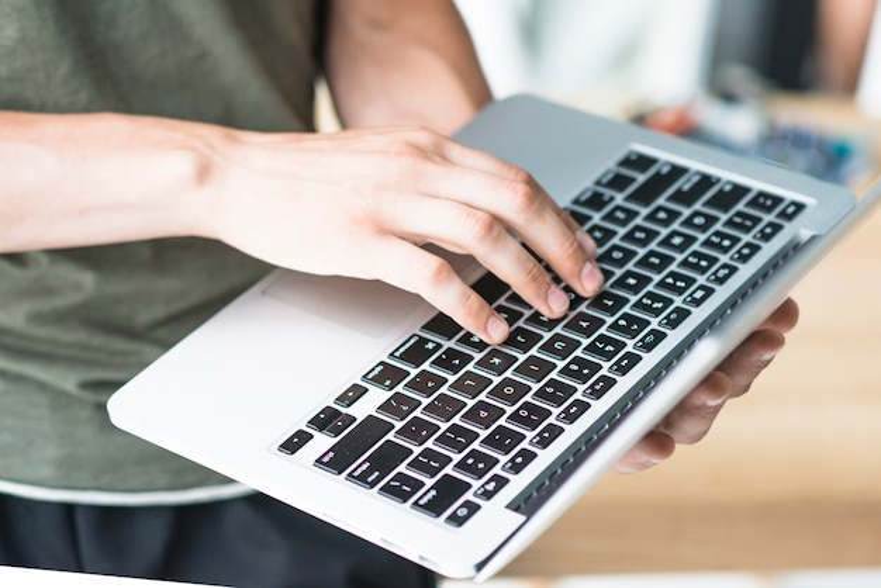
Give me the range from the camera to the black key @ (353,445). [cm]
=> Looks like 84.6 cm.
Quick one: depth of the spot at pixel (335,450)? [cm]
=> Roughly 84.4 cm.
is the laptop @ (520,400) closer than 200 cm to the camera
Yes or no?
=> yes
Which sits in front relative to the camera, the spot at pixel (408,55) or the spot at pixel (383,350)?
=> The spot at pixel (383,350) is nearer.
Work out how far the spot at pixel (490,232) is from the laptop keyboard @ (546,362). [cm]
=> Somewhere around 6.4 cm.
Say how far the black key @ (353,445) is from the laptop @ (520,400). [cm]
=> Around 7.5 cm, point to point.
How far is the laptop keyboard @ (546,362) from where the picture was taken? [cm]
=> Roughly 88.5 cm from the viewpoint.
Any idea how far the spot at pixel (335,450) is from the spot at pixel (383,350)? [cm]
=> Around 7.3 cm.
